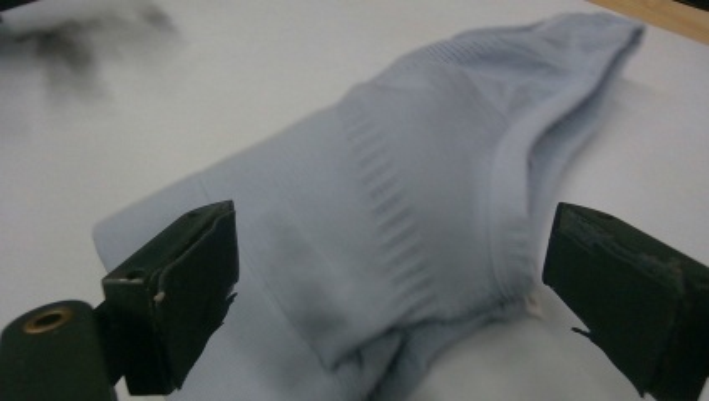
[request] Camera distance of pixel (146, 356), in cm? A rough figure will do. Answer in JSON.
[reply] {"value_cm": 6}
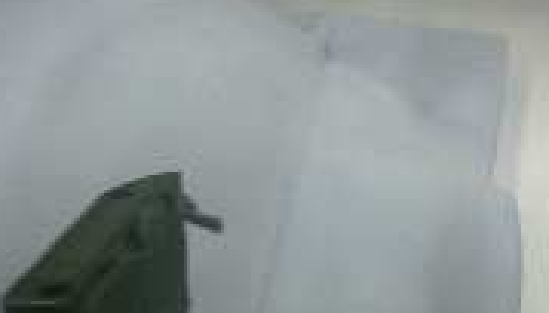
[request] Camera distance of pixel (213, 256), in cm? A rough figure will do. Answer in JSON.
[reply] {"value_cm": 18}
